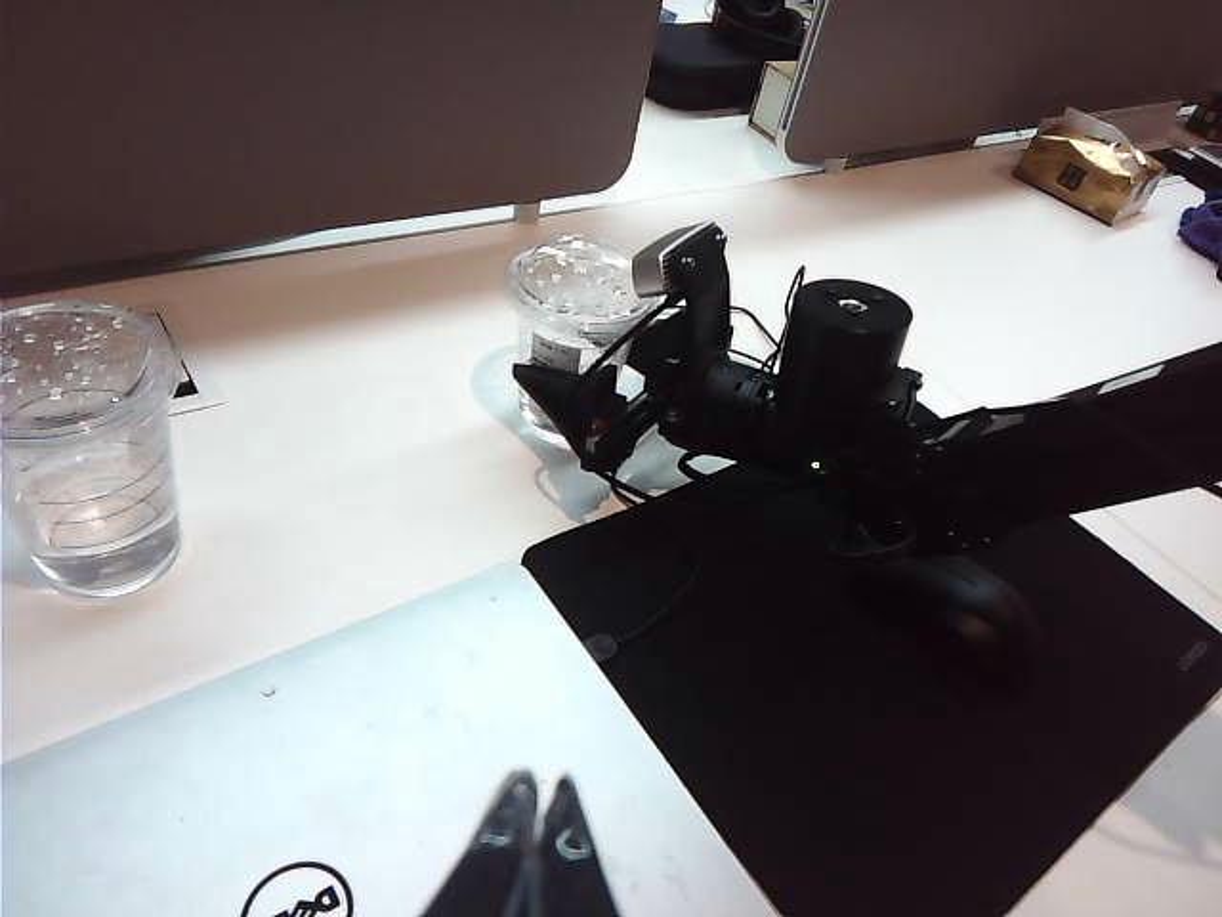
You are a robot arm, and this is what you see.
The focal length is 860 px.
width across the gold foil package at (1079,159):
14.8 centimeters
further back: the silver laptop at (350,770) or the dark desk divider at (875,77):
The dark desk divider
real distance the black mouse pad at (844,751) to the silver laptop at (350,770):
23.9 centimeters
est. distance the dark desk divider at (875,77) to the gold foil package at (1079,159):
29.8 centimeters
